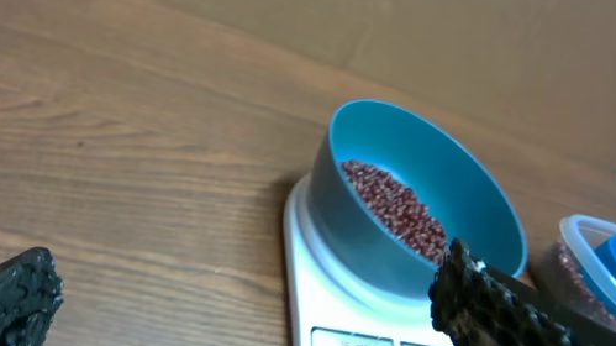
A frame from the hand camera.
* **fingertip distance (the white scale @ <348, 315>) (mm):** 222
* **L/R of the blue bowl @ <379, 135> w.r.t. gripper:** right
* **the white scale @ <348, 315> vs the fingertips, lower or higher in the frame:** lower
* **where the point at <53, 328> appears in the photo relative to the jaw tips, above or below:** below
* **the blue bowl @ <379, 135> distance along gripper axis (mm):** 261
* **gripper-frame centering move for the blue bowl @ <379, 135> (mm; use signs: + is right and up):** [115, -96]
